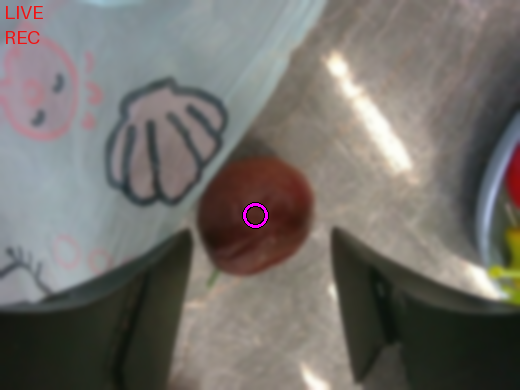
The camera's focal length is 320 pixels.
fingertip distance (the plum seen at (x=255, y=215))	1.8 cm
